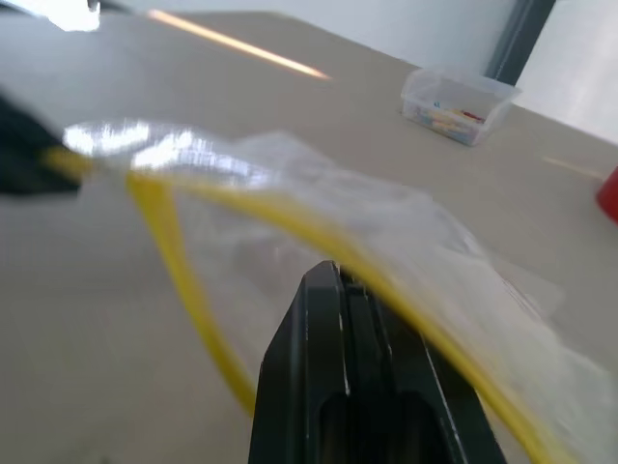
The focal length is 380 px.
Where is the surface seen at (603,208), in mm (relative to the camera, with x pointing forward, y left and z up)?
(338, -270, 24)

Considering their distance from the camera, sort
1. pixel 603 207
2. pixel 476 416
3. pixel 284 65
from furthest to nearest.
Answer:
pixel 284 65
pixel 603 207
pixel 476 416

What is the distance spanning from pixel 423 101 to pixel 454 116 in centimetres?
6.6

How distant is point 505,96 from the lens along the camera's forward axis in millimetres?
437

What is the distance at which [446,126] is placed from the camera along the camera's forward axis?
1.315 ft

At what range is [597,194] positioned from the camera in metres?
0.36

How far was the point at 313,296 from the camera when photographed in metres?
0.07

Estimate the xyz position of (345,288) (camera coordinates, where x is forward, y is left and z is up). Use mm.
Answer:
(75, -8, -11)

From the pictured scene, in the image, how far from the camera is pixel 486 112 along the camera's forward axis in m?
0.45

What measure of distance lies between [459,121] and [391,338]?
382mm

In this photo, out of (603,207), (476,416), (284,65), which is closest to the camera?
(476,416)

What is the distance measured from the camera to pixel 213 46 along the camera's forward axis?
19.94 inches

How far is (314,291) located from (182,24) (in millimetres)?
630

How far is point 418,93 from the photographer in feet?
1.43

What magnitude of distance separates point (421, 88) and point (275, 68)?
7.20 inches

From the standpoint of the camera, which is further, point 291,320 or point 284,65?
point 284,65

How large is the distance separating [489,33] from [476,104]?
0.45m

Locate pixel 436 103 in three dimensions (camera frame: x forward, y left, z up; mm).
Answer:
(457, -162, 159)

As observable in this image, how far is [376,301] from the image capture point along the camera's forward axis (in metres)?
0.07

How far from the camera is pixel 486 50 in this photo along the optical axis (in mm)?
784

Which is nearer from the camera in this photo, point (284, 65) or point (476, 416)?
point (476, 416)
